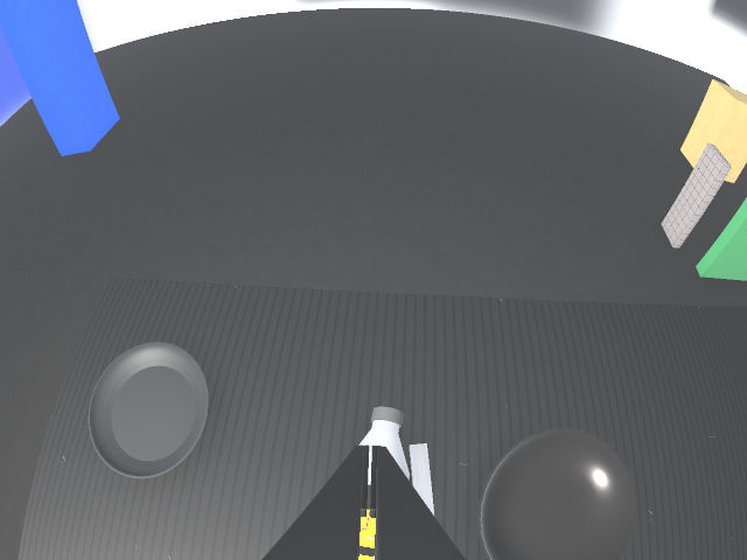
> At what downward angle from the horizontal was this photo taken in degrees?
Approx. 53°
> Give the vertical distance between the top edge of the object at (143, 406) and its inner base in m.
Approx. 0.018 m
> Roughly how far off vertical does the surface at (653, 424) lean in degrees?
Approx. 90°
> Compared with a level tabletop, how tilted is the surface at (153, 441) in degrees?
Approx. 0°
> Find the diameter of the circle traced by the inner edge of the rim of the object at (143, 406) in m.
Approx. 0.165 m
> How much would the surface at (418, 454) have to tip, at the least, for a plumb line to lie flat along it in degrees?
Approx. 90°
